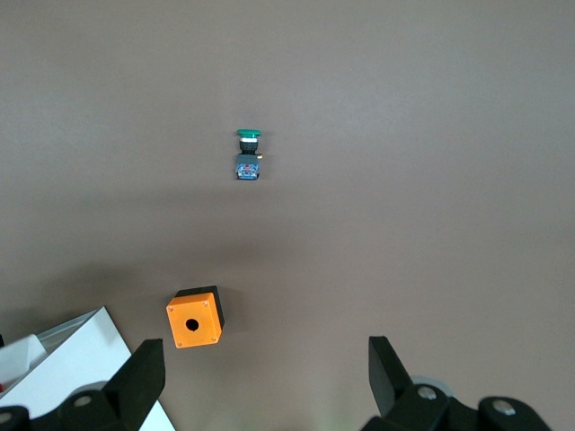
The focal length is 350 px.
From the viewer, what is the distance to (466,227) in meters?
0.595

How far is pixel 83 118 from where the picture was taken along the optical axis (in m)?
0.564

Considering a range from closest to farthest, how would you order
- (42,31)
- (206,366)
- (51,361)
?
1. (51,361)
2. (42,31)
3. (206,366)

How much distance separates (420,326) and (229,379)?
1.219ft

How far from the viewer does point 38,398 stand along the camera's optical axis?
1.418ft

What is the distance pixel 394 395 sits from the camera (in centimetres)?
11.4

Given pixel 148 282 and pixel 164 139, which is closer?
pixel 164 139

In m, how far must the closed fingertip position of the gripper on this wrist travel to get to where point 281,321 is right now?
0.489

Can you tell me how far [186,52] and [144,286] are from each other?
1.329 feet

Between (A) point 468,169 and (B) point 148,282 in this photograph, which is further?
(B) point 148,282

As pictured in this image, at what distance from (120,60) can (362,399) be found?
0.736 metres

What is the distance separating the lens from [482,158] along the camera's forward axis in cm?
57.0

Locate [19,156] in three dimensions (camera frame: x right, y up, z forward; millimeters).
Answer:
(-453, 101, 577)

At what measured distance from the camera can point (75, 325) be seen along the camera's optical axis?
60.1cm

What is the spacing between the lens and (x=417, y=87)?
1.799 ft

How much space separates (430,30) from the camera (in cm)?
53.0

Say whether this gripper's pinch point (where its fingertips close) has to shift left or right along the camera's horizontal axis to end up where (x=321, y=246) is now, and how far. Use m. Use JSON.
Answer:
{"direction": "right", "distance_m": 0.066}

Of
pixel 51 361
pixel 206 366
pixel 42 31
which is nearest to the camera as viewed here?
pixel 51 361

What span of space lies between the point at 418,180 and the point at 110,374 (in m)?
0.606

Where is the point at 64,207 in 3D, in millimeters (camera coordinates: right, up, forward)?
(-389, 16, 595)

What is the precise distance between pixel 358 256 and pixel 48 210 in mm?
545

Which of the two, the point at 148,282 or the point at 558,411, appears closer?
the point at 148,282

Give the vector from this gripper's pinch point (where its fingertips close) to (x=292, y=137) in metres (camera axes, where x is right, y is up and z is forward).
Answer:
(0.016, 0.189, 0.404)

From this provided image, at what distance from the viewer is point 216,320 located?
1.936 ft

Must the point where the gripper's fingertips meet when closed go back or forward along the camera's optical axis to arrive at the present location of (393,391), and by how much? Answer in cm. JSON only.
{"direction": "back", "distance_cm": 5.0}

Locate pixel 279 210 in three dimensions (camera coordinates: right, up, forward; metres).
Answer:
(-0.016, 0.011, 0.592)

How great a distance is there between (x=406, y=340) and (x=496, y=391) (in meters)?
0.210
